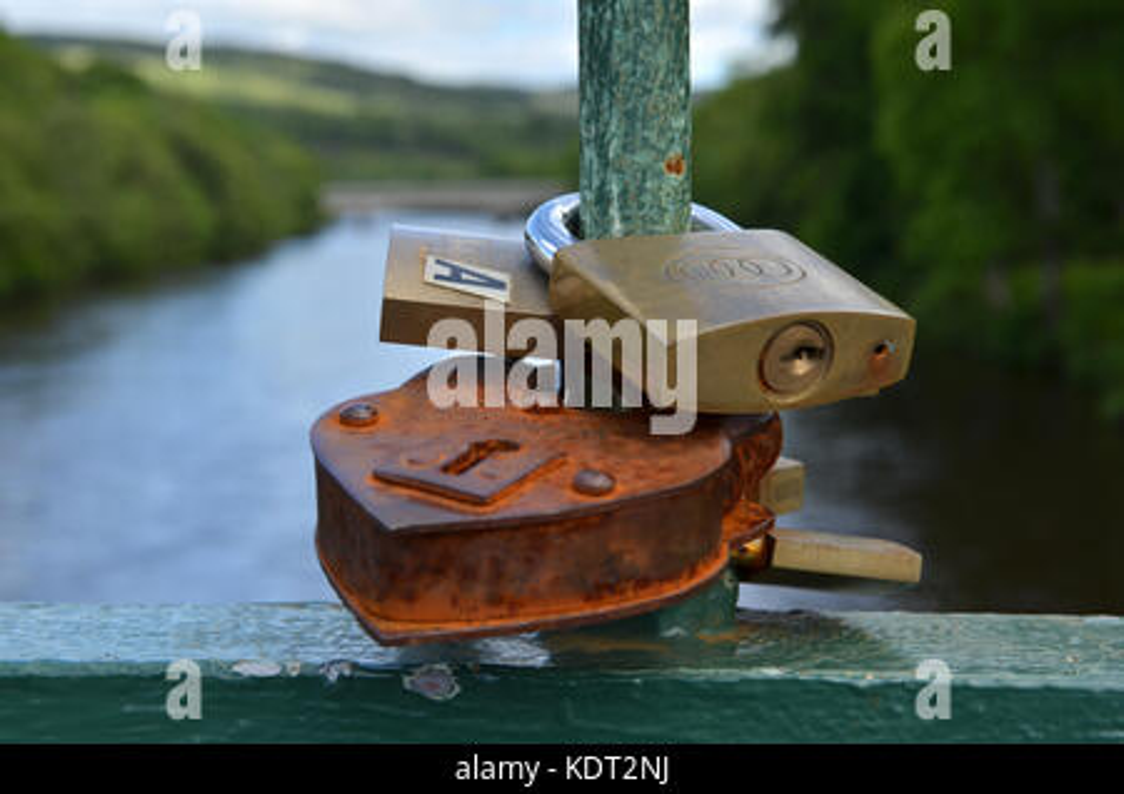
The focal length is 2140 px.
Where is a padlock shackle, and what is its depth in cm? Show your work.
Pixel: (565, 225)
Edges: (523, 230), (735, 223)
Apparent span = √((735 − 523)² + (230 − 223)²) = 212 px
Physical span ≈ 3.7 cm
Depth = focal length × physical span / apparent span = 2140 × 3.7 / 212 = 37.3 cm
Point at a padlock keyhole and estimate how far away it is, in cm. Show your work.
Pixel: (478, 455)
Edges: (443, 470), (515, 443)
Apparent span = √((515 − 443)² + (470 − 443)²) = 77 px
Physical span ≈ 1.1 cm
Depth = focal length × physical span / apparent span = 2140 × 1.1 / 77 = 30.6 cm
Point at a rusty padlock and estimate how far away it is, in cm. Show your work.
Pixel: (523, 510)
Edges: (318, 520), (768, 510)
Apparent span = √((768 − 318)² + (520 − 510)²) = 450 px
Physical span ≈ 6.4 cm
Depth = focal length × physical span / apparent span = 2140 × 6.4 / 450 = 30.4 cm
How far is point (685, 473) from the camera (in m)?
0.311
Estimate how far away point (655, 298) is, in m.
0.323
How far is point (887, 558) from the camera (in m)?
0.350
